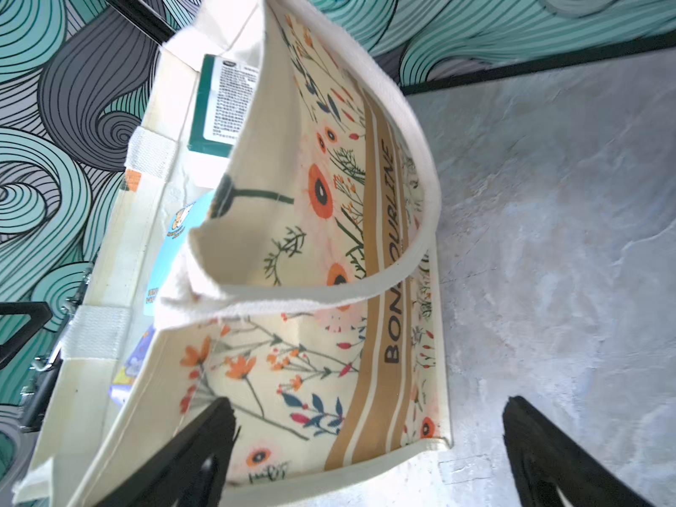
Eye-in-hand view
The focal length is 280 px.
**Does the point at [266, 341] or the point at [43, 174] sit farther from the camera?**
the point at [43, 174]

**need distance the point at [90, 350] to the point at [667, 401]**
~47.1 cm

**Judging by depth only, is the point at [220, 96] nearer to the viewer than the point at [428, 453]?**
yes

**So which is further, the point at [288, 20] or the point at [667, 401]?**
the point at [667, 401]

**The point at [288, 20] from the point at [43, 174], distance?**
~62.7 cm

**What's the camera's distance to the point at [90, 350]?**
~24.8 cm

